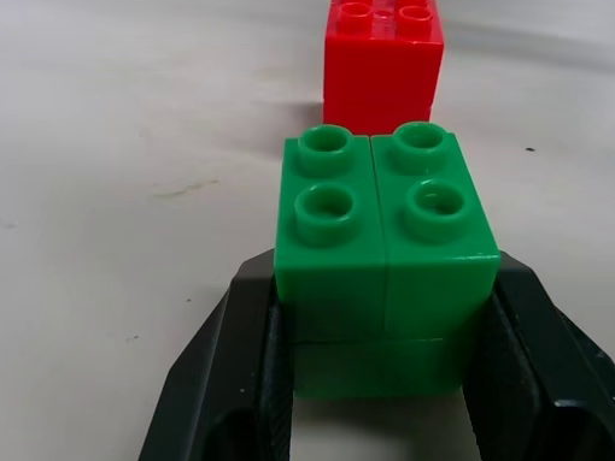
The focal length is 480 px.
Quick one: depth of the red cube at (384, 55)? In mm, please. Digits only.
126
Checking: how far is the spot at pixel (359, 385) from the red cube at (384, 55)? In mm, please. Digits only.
85
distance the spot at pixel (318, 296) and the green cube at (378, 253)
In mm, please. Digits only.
11
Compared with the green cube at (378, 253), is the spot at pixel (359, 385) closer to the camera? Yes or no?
No.
